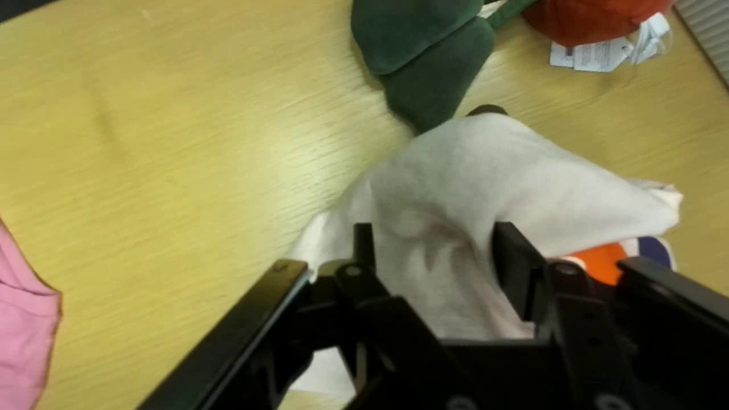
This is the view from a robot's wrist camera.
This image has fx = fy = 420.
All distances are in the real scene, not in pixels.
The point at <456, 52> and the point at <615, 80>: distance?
Approximately 11.9 centimetres.

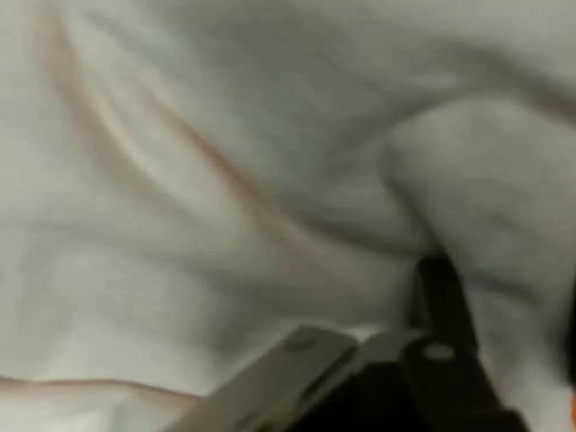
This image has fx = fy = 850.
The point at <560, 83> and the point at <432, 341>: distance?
Approximately 5.3 centimetres.

